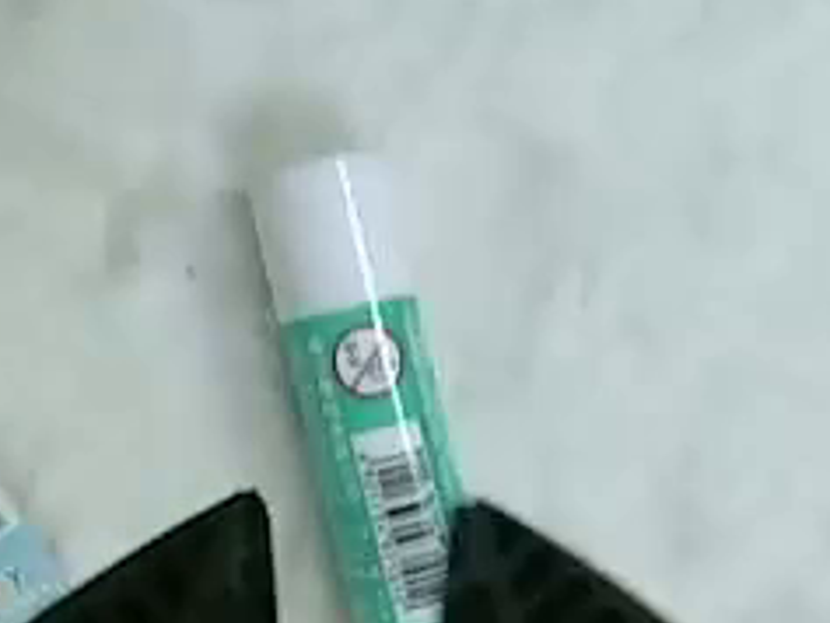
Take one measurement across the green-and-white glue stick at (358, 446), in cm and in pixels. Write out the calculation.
Real size ≈ 2.1 cm
Endpoints: (310, 457), (447, 426)
Size in the image = sqrt((447 - 310)^2 + (457 - 426)^2) = 140 px
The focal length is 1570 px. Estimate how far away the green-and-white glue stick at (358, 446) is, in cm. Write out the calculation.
Distance = focal length * real size / size in the image = 1570 * 2.1 / 140 = 23.6 cm
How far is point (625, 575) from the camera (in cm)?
23.6
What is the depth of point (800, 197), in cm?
24.1
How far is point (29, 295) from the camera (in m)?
0.232
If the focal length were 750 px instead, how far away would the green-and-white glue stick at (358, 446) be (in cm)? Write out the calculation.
Distance = focal length * real size / size in the image = 750 * 2.1 / 140 = 11.2 cm
